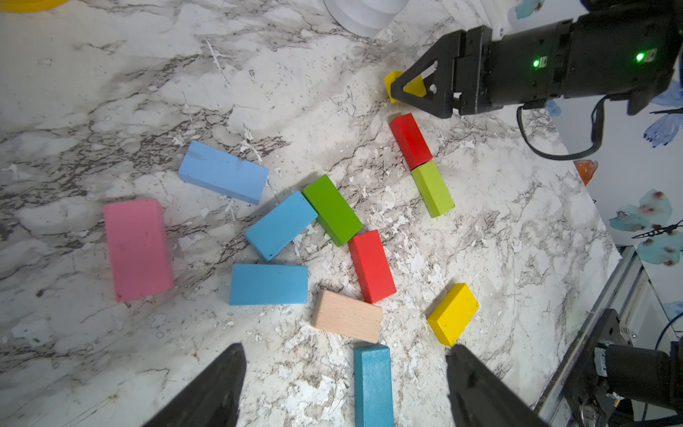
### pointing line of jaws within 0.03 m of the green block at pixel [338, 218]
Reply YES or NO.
YES.

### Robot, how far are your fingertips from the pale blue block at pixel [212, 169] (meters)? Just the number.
0.162

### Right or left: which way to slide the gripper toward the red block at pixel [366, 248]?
right

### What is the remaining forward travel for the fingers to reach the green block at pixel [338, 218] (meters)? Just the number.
0.135

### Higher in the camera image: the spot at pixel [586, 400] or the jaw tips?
The jaw tips.

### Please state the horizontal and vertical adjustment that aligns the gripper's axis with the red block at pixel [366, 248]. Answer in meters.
0.021 right, 0.039 down

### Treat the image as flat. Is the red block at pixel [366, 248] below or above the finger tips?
Above.

